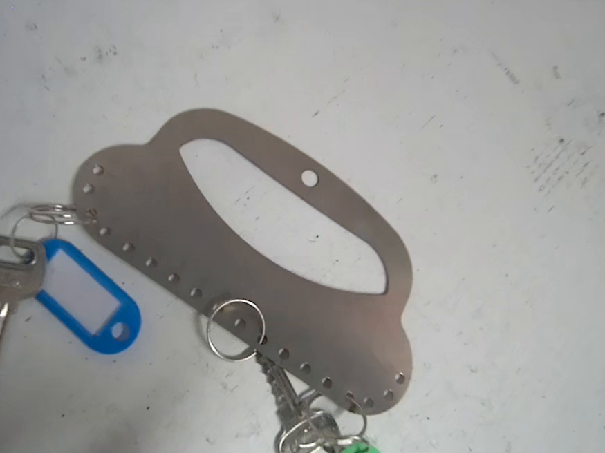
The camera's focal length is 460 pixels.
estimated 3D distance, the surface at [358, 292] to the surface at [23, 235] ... 13 centimeters
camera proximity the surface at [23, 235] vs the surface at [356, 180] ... The surface at [23, 235]
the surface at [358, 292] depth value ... 20 centimeters
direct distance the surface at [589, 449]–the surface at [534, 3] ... 23 centimeters
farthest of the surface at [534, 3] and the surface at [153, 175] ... The surface at [534, 3]
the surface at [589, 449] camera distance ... 21 centimeters
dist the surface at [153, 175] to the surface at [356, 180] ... 9 centimeters
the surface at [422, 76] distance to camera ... 25 centimeters
